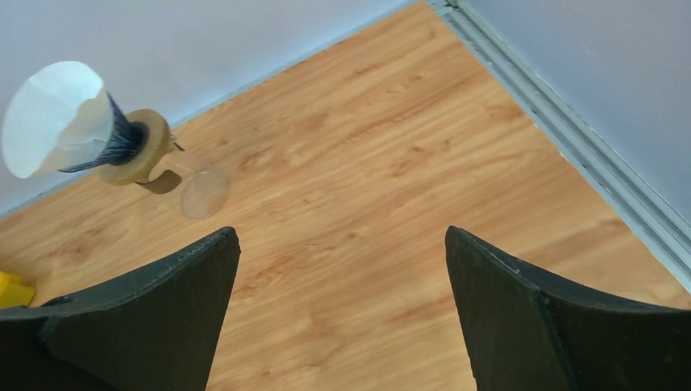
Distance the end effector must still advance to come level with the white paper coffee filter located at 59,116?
6.8 inches
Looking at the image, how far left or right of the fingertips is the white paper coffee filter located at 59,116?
left by 9.9 inches
